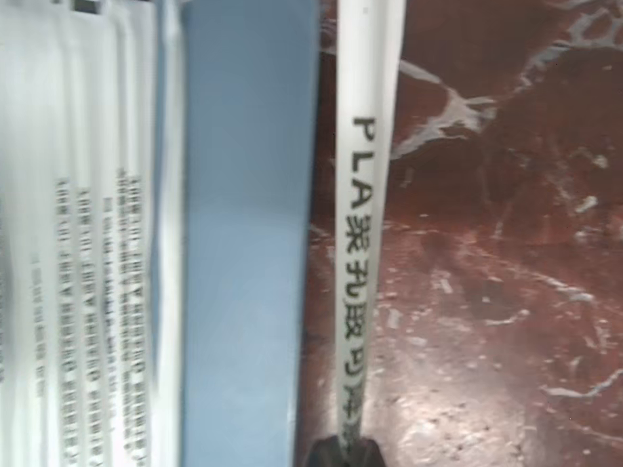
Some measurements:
The storage box located at 242,238 is at a depth of 7.4 inches.
Of the spot at pixel 77,413 and the spot at pixel 529,350, the one sitting further away is the spot at pixel 77,413.
The depth of the spot at pixel 48,77 is 7.5 inches.
The 3D distance between the spot at pixel 596,126 and the storage box located at 242,238 comes to 5.5 inches.
Looking through the camera, the spot at pixel 596,126 is about 6.2 inches away.
The z-distance from the camera to the spot at pixel 617,200 is 6.2 inches.
